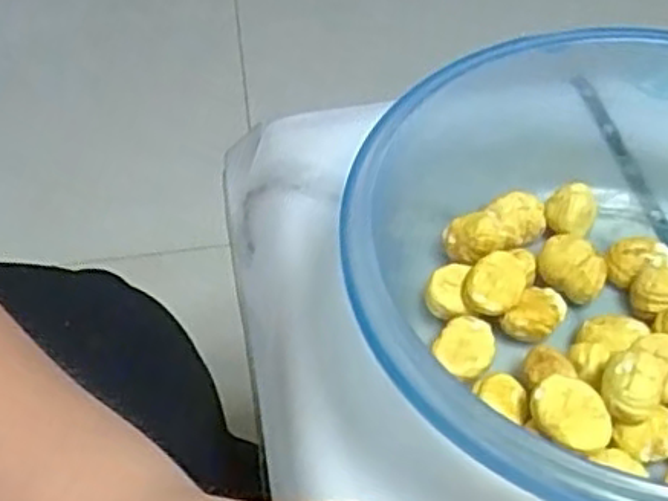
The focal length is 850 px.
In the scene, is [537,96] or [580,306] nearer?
[580,306]

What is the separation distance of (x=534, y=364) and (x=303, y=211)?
0.14 m

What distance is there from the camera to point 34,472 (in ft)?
0.70

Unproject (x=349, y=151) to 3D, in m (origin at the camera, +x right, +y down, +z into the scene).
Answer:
(0.008, -0.050, 0.425)

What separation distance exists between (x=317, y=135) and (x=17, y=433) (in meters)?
0.26

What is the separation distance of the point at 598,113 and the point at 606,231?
76 mm

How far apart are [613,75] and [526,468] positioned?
0.943 ft

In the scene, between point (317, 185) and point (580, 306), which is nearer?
point (580, 306)

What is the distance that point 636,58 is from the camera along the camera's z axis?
459mm

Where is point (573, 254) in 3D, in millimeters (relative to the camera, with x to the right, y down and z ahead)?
(100, 2, 354)

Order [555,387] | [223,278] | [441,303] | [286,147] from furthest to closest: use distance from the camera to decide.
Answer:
[223,278] → [286,147] → [441,303] → [555,387]

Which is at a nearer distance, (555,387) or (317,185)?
(555,387)

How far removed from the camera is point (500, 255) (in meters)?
0.35

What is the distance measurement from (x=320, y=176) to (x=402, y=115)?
88mm

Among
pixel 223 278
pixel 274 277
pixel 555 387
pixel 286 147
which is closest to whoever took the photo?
pixel 555 387

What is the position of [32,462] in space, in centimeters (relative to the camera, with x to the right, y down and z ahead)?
(-7.8, 5.4, 21.7)

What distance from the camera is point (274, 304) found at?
0.40m

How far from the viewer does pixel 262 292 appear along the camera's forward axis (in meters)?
0.40

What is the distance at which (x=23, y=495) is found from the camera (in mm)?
210

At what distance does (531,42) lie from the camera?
1.216 ft

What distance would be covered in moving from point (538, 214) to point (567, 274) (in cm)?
3.7

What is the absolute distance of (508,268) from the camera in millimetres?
346

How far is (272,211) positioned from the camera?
0.42 m
